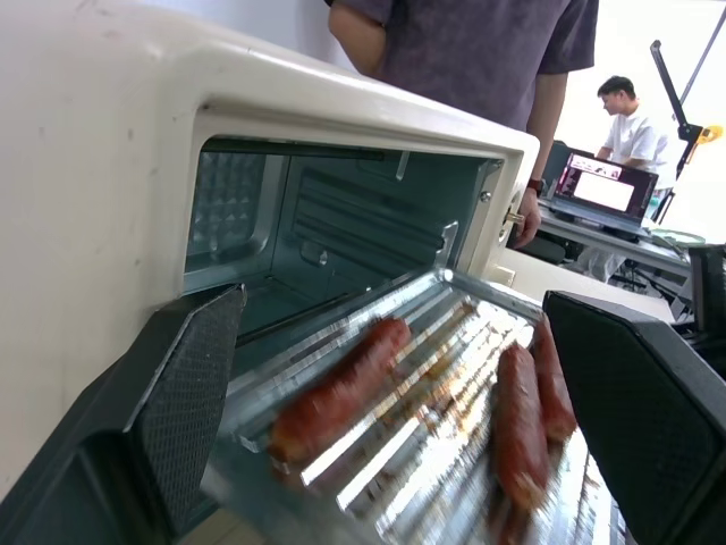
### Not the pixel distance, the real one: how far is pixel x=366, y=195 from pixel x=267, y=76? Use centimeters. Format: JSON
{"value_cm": 28.1}

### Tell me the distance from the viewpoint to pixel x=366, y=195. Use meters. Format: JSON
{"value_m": 0.381}

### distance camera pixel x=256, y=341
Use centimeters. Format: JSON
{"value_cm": 21.3}

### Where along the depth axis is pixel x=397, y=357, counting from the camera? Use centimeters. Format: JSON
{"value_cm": 23.2}

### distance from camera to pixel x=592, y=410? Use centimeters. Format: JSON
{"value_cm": 8.3}

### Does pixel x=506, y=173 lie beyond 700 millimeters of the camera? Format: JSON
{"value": false}

